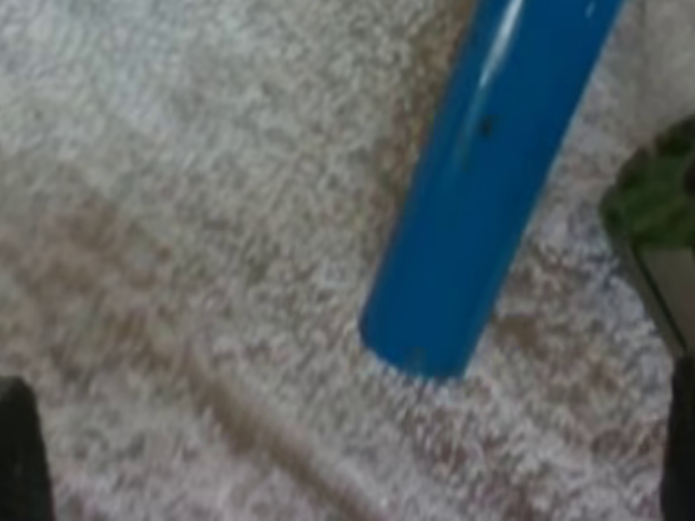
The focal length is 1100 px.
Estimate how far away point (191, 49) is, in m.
0.167
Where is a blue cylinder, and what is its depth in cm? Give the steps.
Location: (548, 8)
Edges: (429, 138), (544, 181)
Span in the image = √((544 - 429)² + (181 - 138)²) = 123 px
Real span ≈ 1.7 cm
Distance from the camera = focal length · real span / span in the image = 1100 · 1.7 / 123 = 15.2 cm
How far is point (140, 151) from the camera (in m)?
0.173
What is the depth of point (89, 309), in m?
0.184
